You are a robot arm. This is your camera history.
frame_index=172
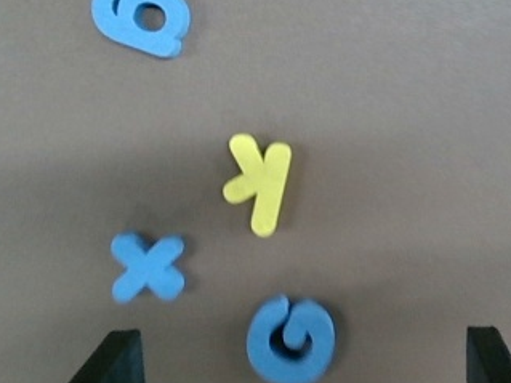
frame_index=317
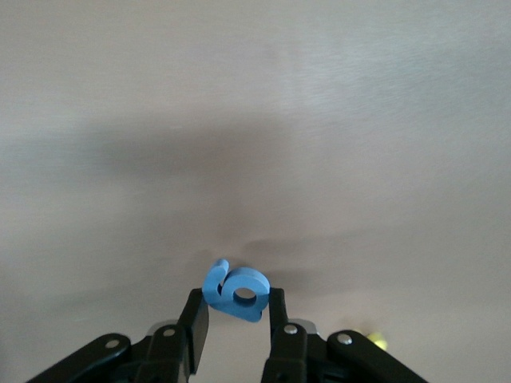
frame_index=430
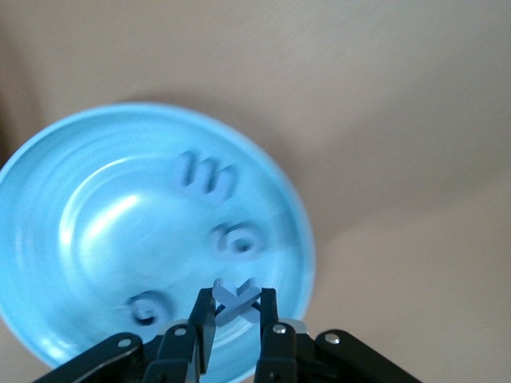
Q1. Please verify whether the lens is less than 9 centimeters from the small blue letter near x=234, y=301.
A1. no

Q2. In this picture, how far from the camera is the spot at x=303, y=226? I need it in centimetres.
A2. From the viewpoint of this photo, the spot at x=303, y=226 is 18.2 centimeters away.

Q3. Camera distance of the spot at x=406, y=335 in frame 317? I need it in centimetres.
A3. The camera sees the spot at x=406, y=335 in frame 317 at a depth of 18.8 centimeters.

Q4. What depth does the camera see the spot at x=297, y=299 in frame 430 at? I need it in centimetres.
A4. From the look of it, the spot at x=297, y=299 in frame 430 is 19.8 centimeters from the camera.

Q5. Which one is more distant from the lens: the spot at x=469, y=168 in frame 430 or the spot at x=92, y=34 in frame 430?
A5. Between the spot at x=469, y=168 in frame 430 and the spot at x=92, y=34 in frame 430, the one lying at greater depth is the spot at x=469, y=168 in frame 430.

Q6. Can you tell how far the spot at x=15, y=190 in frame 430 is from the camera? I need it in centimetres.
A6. The spot at x=15, y=190 in frame 430 is at a depth of 18.0 centimeters.

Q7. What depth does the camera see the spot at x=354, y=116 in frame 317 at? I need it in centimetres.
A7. The depth of the spot at x=354, y=116 in frame 317 is 15.6 centimeters.

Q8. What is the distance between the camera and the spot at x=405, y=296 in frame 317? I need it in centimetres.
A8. The estimated depth of the spot at x=405, y=296 in frame 317 from the camera is 18.2 centimeters.

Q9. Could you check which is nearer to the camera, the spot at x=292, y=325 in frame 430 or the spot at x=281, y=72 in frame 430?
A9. Between the spot at x=292, y=325 in frame 430 and the spot at x=281, y=72 in frame 430, the lens is nearest to the spot at x=292, y=325 in frame 430.

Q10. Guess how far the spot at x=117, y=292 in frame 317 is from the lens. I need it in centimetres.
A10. The estimated depth of the spot at x=117, y=292 in frame 317 from the camera is 17.9 centimeters.

